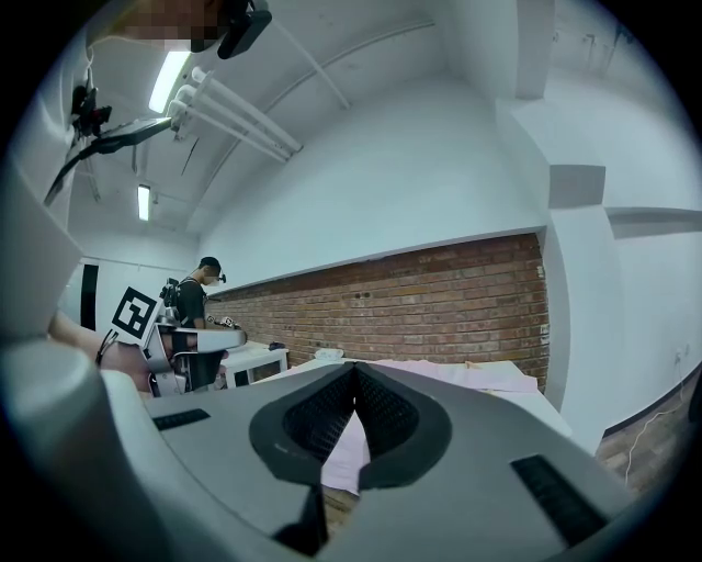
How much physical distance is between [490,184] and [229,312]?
123.91 inches

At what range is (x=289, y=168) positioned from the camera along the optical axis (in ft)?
4.96

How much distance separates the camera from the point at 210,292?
2.43 m

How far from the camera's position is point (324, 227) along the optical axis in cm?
115.3

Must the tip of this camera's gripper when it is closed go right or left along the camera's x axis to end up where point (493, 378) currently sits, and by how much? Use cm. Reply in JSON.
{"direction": "right", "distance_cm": 58.4}

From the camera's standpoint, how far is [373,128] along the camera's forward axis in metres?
1.04

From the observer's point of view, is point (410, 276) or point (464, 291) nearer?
point (464, 291)

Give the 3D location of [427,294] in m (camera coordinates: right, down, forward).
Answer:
(0.412, 0.064, 0.908)

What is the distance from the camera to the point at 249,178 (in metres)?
2.04

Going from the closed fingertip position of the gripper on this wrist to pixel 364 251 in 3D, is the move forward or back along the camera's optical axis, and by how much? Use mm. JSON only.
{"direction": "forward", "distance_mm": 868}

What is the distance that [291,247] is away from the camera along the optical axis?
131.2 centimetres

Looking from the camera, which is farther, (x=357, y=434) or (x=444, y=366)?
(x=444, y=366)

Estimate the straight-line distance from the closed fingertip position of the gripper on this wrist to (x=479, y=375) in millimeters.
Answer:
802

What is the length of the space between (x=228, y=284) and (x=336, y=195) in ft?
6.16

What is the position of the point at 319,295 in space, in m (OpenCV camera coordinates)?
(-0.281, 0.096, 1.288)

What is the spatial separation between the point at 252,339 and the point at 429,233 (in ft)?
6.81

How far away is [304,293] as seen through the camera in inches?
54.10

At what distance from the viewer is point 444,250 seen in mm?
878

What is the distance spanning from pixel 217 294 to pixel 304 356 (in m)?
2.37

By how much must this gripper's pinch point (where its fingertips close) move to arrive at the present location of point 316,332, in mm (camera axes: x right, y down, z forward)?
(-302, 331, 1165)

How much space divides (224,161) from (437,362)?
3242 mm

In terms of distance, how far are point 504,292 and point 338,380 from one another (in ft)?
3.30

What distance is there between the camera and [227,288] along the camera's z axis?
1.93m

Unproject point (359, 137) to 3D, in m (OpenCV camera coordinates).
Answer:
(0.031, -1.188, 1.096)

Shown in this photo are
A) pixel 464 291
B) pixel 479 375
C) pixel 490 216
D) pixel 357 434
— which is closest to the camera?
pixel 357 434

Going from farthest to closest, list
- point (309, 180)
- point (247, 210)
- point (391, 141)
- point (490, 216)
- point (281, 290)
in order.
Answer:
point (247, 210) → point (281, 290) → point (309, 180) → point (391, 141) → point (490, 216)

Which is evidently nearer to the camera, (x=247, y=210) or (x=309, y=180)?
(x=309, y=180)
